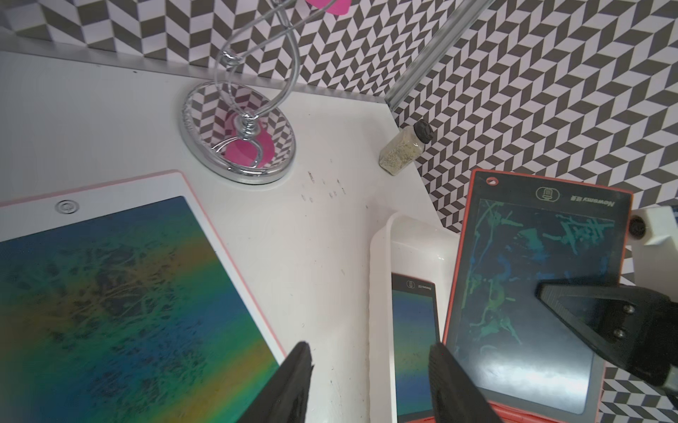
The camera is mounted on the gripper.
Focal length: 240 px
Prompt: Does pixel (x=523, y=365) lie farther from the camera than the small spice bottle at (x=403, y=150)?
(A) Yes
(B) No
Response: B

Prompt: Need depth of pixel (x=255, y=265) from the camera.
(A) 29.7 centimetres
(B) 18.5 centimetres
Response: A

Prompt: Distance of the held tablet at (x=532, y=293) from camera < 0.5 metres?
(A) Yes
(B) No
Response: A

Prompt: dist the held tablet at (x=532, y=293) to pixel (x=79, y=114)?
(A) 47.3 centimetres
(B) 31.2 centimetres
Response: A

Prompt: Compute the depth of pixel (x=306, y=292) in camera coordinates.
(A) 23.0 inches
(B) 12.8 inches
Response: B

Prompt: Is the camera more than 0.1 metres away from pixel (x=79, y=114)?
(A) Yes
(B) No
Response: A

